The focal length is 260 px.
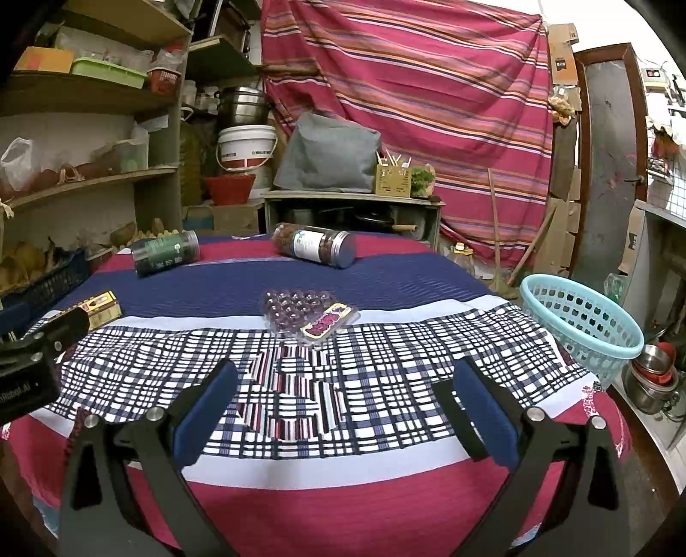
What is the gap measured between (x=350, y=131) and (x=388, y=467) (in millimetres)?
1168

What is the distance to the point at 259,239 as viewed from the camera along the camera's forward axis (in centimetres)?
52.4

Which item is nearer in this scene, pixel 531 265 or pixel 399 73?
pixel 399 73

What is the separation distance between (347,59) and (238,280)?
4.586 ft

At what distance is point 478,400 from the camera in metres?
0.078

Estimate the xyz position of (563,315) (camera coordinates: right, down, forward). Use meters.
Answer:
(0.432, 0.068, 0.385)

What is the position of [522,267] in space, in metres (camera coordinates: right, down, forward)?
(1.247, -0.100, 1.541)

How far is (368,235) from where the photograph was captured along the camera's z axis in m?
0.552

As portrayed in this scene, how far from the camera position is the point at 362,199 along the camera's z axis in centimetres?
102.8

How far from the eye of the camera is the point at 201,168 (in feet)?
3.496

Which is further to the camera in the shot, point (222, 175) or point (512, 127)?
point (512, 127)

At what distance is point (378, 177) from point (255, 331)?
3.129 feet

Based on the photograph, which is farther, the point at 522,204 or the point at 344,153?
the point at 522,204

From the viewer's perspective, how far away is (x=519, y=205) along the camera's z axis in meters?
1.410

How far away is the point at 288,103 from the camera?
1196mm

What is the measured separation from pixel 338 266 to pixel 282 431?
0.944ft

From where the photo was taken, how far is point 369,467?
12.5 centimetres
